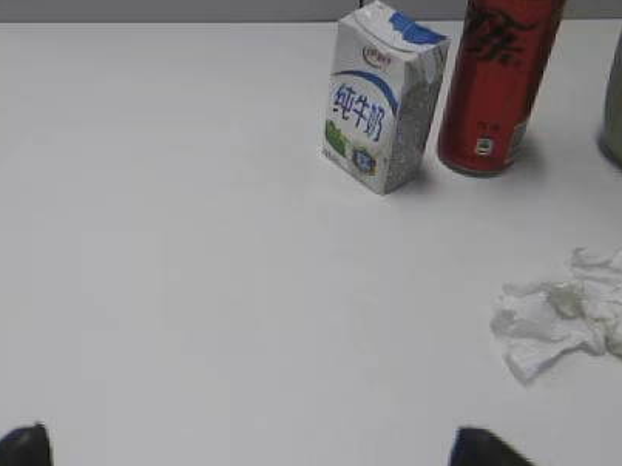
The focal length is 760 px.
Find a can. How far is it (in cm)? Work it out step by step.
Pixel: (503, 54)
Endpoints: (460, 43), (543, 70)
Size in pixels = √((543 - 460)² + (70 - 43)²) = 87 px
True size ≈ 5.4 cm
Depth = focal length × true size / size in pixels = 760 × 5.4 / 87 = 47.2 cm
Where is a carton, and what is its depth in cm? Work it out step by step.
Pixel: (381, 96)
Endpoints: (363, 184), (398, 12)
Size in pixels = √((398 - 363)² + (184 - 12)²) = 176 px
True size ≈ 11.3 cm
Depth = focal length × true size / size in pixels = 760 × 11.3 / 176 = 48.8 cm
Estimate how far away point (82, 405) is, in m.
0.40
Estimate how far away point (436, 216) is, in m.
0.51
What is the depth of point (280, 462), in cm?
37.9
